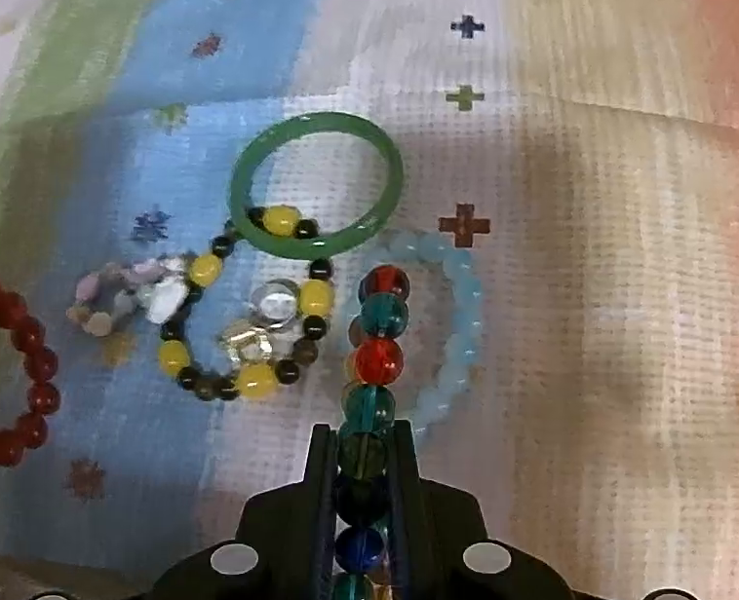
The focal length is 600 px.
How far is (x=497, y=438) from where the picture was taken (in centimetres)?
19.6

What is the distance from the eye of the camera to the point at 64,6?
0.350 meters

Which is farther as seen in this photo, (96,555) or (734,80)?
(734,80)

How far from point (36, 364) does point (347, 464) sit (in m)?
0.122

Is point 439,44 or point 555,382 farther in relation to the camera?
point 439,44

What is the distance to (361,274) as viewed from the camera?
22.8 centimetres

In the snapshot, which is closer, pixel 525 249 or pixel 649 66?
pixel 525 249

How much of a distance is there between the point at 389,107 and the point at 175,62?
13.2 cm

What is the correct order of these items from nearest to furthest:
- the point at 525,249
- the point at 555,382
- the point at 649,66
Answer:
the point at 555,382 → the point at 525,249 → the point at 649,66

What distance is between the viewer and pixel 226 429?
0.708 feet

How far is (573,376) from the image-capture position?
0.654 ft

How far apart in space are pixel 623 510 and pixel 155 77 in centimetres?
30.3

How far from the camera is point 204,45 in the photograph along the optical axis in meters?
0.300

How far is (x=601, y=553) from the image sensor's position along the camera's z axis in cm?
17.4

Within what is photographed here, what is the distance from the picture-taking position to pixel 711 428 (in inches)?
7.21

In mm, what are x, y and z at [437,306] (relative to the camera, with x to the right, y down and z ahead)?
(25, 2, 219)

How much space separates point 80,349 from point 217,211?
0.086 m

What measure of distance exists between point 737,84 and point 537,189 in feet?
0.399

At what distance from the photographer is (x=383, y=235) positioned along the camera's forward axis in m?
0.233

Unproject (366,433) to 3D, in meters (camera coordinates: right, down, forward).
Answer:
(-0.001, 0.026, 0.113)

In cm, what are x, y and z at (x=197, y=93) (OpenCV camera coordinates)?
(-8.8, -10.6, 28.5)

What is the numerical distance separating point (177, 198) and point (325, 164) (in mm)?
70

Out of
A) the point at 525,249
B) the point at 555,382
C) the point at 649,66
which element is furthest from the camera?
the point at 649,66
